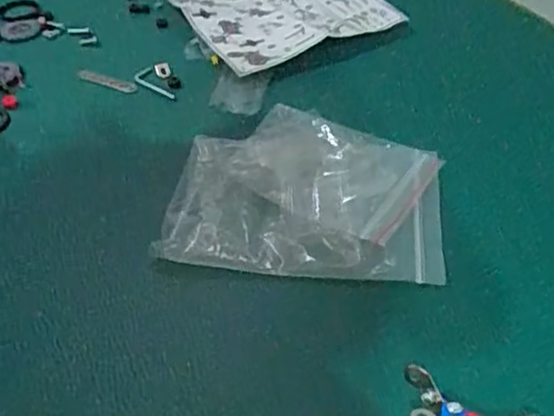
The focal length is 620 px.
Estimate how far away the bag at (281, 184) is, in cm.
38.5
